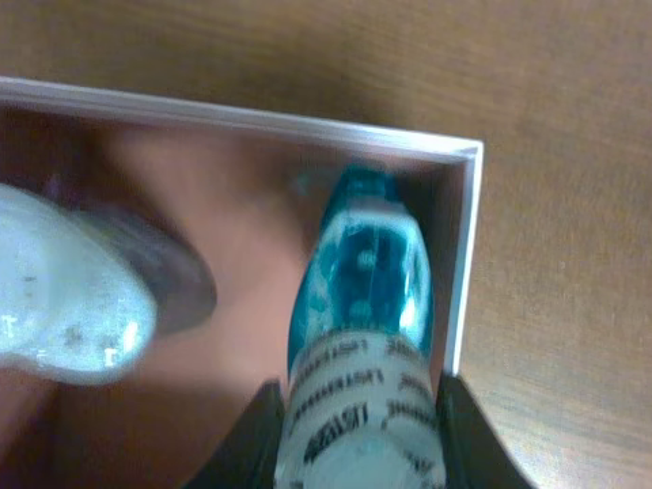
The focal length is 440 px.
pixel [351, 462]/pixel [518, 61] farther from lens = Pixel [518, 61].
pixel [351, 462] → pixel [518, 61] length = 259 mm.
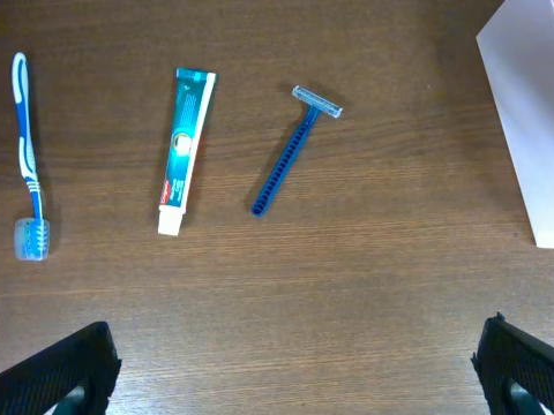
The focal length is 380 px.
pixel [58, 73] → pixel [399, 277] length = 357 mm.
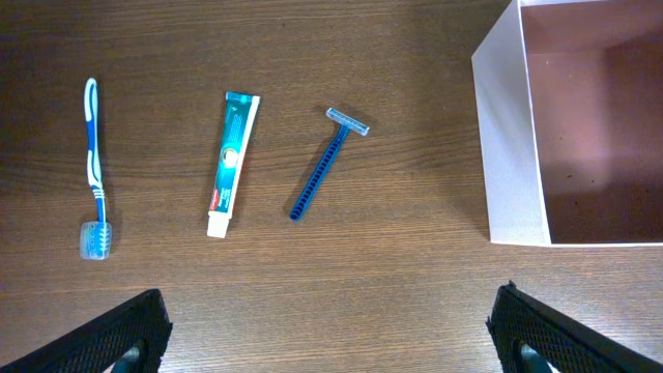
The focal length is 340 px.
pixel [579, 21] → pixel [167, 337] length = 373 mm.
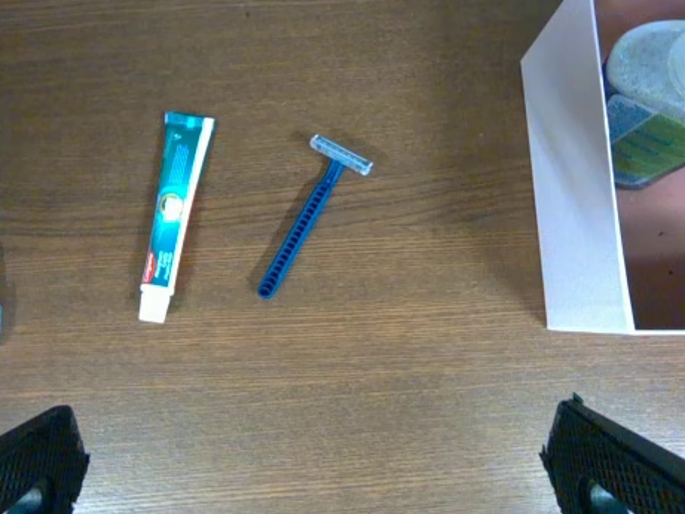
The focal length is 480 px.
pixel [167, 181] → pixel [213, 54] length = 105 mm.
